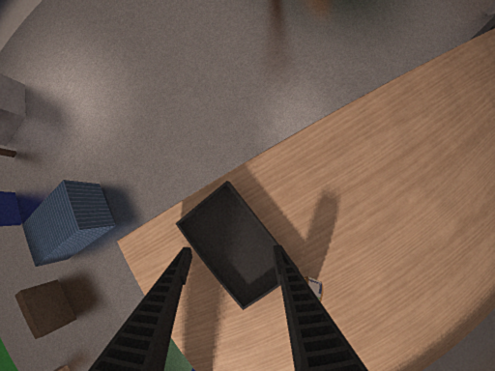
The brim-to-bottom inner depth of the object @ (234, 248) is 2.1 cm.
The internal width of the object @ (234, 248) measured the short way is 12.0 cm.
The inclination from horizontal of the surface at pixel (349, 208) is 0 deg.
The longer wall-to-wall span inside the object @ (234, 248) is 20.0 cm.
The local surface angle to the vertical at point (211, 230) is 90 deg.
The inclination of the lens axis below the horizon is 81 deg.
